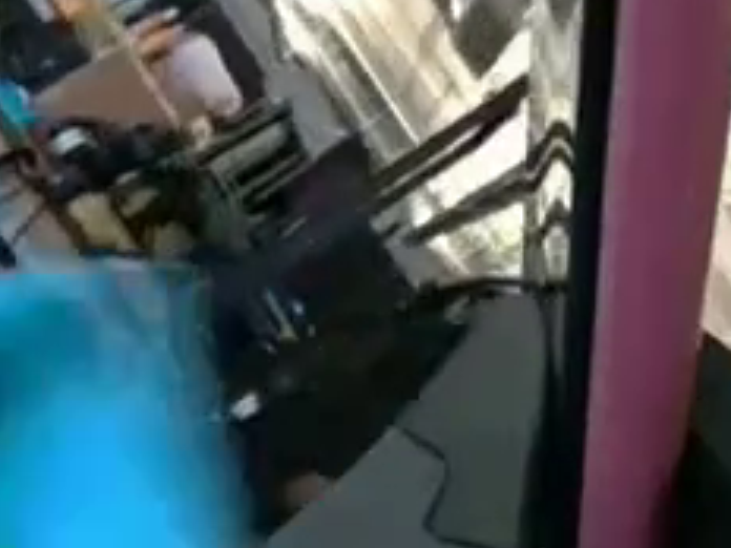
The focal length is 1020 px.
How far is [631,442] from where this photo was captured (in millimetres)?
73

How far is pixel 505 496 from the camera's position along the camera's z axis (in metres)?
0.067

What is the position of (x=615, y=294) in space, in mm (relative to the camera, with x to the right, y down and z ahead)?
(17, 1, 68)

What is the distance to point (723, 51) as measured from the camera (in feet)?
0.199

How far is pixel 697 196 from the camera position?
0.214 feet

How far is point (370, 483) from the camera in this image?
6.9cm

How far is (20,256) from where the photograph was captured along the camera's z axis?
83.38 inches

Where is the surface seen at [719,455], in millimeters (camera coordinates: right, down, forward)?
(25, 13, 71)

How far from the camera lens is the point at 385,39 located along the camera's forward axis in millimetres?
4368

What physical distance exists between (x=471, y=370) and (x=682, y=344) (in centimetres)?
2.2

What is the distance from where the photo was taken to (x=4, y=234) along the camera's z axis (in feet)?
6.994

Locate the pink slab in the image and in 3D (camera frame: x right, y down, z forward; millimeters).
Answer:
[660,67], at (18, -13, 61)
